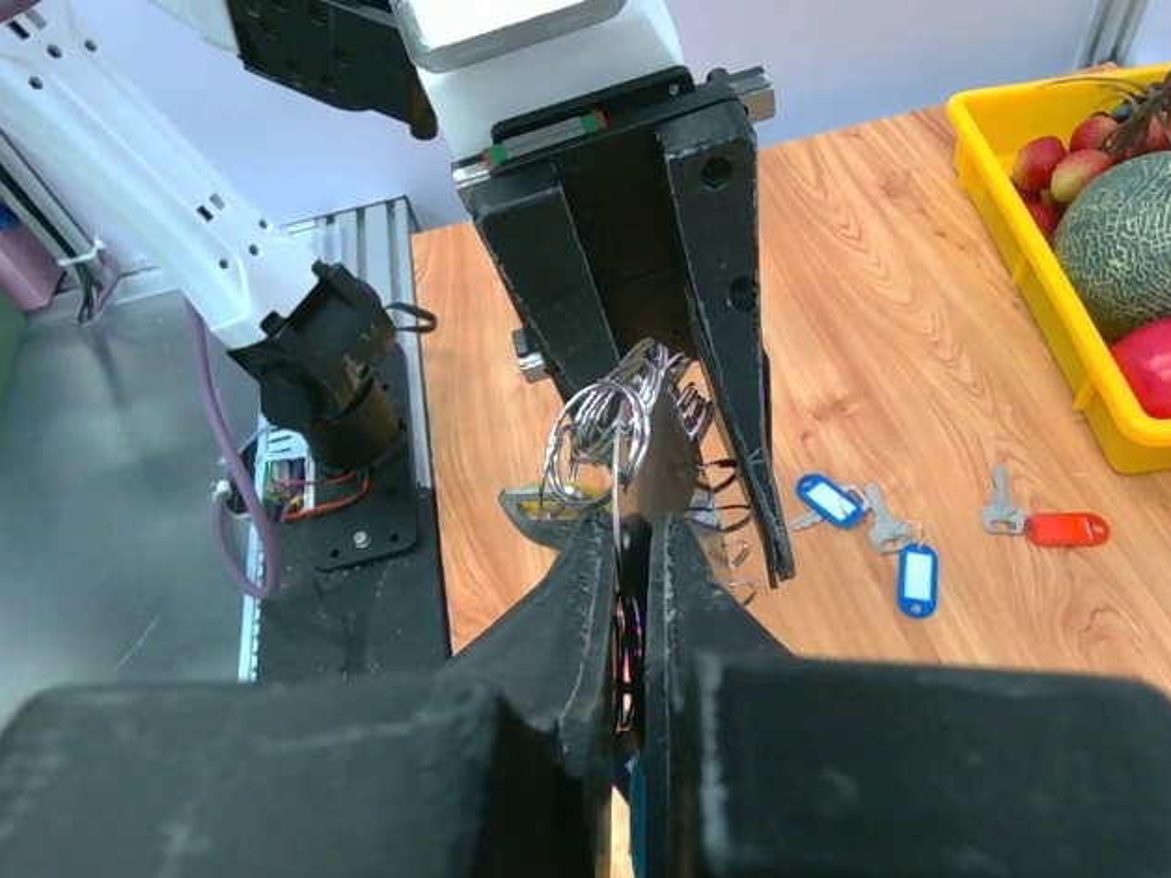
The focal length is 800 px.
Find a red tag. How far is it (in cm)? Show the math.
Position in the image: (1054, 530)
Opposite edges: (1026, 530), (1108, 530)
Apparent span = 1108 − 1026 = 82 px
Real span ≈ 4.8 cm
Depth = focal length × real span ÷ apparent span = 800 × 4.8 ÷ 82 = 46.8 cm
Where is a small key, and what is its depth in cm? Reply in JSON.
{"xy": [1004, 517], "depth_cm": 49.0}
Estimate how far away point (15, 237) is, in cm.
69.8
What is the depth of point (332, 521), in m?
0.543
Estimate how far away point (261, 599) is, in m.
0.516
